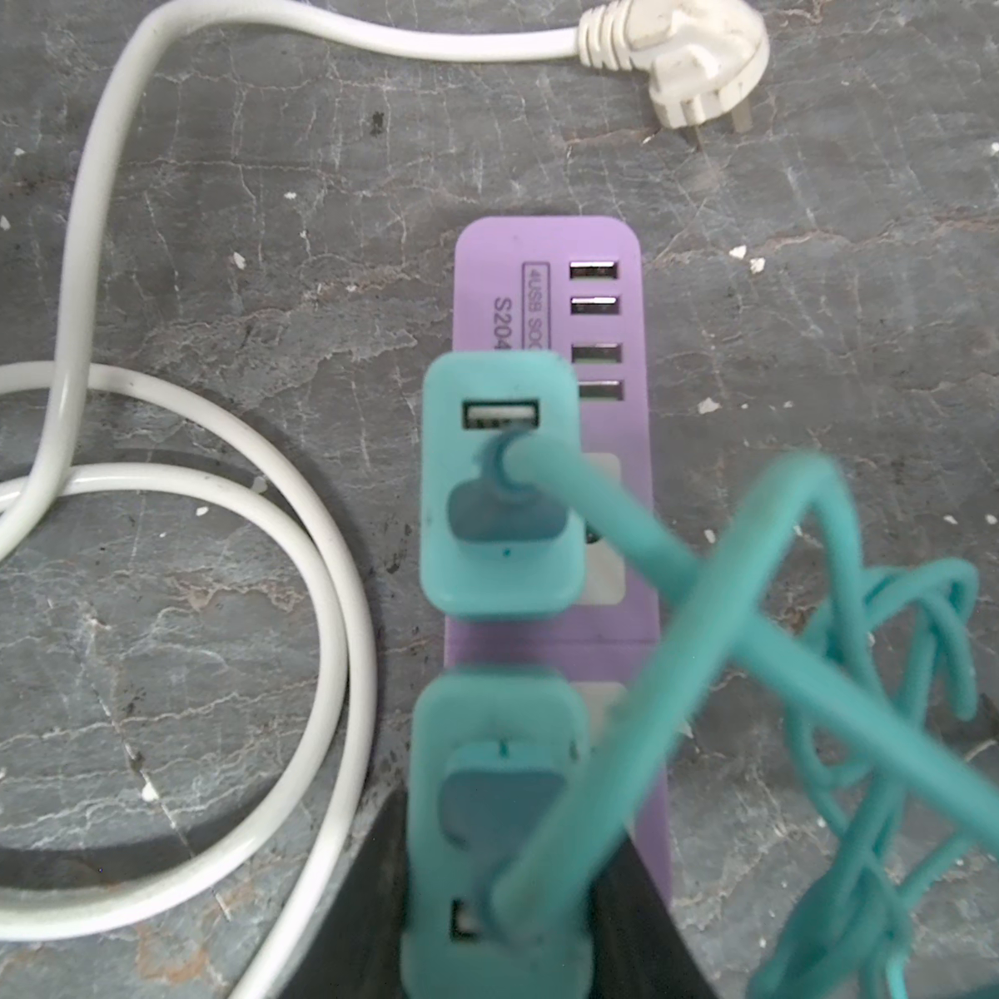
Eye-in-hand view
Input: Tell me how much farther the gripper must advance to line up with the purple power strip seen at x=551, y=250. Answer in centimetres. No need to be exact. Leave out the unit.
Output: 10
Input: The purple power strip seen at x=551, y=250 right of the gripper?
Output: yes
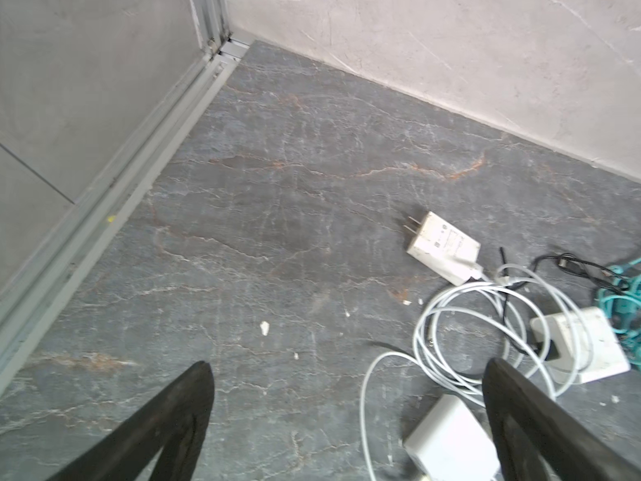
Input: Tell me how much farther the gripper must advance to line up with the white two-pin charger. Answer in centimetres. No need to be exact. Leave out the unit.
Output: 16
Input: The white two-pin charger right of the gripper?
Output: yes
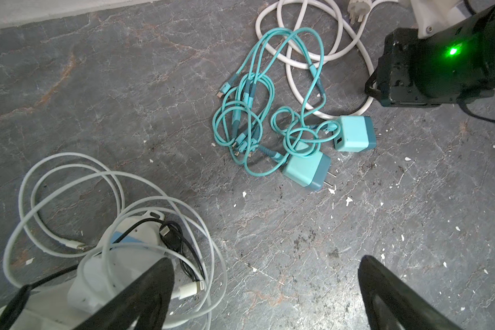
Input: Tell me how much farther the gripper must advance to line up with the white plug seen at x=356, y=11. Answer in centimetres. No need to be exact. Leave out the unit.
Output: 32
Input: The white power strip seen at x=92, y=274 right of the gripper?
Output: no
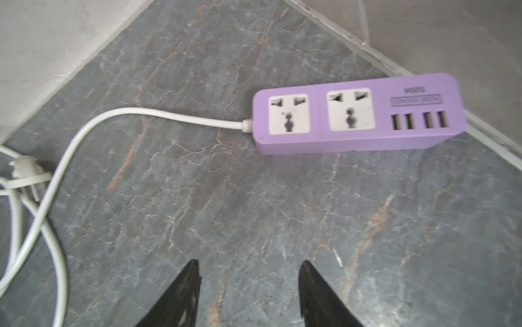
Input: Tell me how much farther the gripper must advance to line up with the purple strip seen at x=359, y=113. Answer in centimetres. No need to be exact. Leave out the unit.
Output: 9
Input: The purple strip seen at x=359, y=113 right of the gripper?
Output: yes
